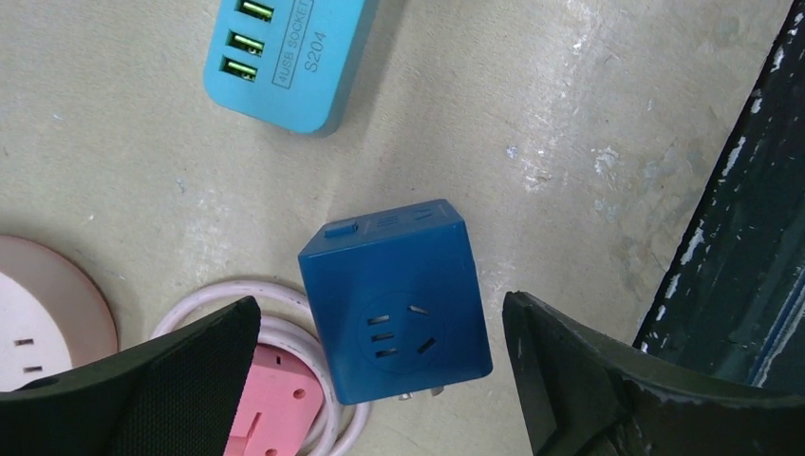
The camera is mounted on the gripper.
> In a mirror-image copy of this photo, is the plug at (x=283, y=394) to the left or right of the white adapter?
left
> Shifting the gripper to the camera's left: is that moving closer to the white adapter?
yes
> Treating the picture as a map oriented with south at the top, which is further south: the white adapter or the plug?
the white adapter
